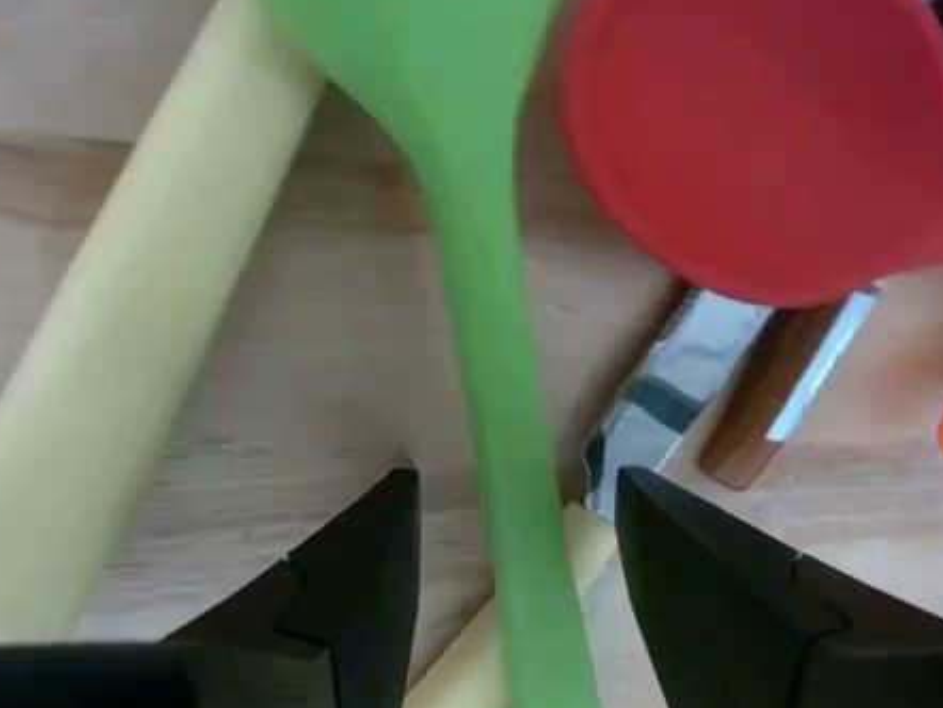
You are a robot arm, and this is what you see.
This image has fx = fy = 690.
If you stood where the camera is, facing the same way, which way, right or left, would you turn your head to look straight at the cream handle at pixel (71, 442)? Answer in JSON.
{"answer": "left"}

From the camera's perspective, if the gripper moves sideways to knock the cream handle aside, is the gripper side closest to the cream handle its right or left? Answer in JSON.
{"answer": "left"}

